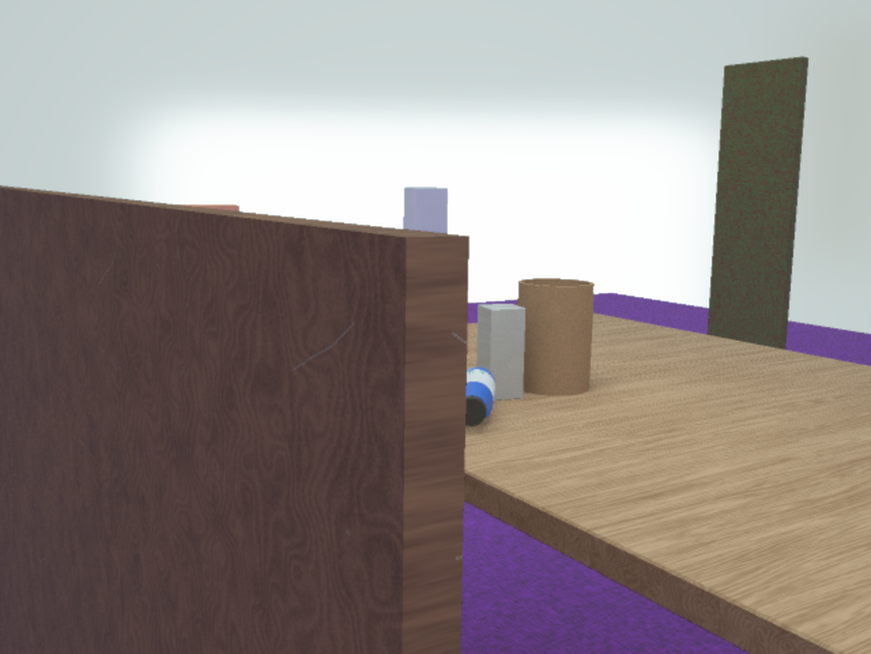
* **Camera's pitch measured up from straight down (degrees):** 81 degrees
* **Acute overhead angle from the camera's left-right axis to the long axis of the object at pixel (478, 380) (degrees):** 85 degrees
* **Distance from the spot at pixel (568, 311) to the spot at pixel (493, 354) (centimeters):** 10.8 centimetres
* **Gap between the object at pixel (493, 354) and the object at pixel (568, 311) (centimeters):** 1.6 centimetres
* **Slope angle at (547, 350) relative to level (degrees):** 90 degrees
